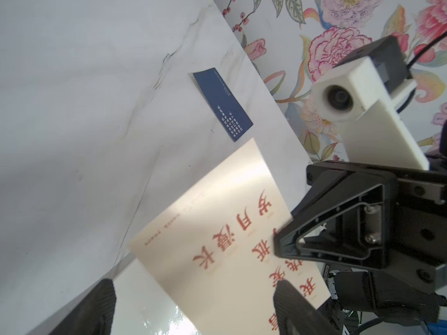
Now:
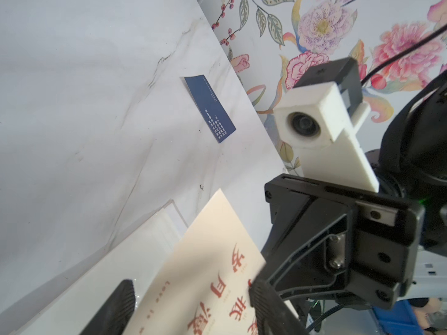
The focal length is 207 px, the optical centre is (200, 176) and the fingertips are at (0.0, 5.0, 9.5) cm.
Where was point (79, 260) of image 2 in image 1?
[83, 289]
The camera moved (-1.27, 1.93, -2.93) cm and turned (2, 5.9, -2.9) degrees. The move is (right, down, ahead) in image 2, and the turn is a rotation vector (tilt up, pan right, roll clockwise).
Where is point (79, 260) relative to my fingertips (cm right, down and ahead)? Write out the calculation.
Same point in image 1: (83, 289)
Lens distortion: small
With the camera's turn undone = (83, 289) rotated by (-2, -5.9, 2.9) degrees = (44, 300)
Shift in y = 300 - 260 = 40 px
Pixels from centre = 300 - 176 = 124 px
Depth = (focal length · move down - pixels from centre · move ahead) / shift = (207 · 1.93 - 124 · (-2.93)) / 40 = (399.51 - (-363.32)) / 40 = 762.83 / 40 = 19.1 cm
Right of the camera ≈ -11.2 cm
Down from the camera ≈ 7.3 cm
From the fingertips = (right, down, depth) - fingertips = (-11.2, 7.3, 19.1) - (0.0, 5.0, 9.5) = (-11.2, 2.3, 9.6) cm
Between the fingers? no
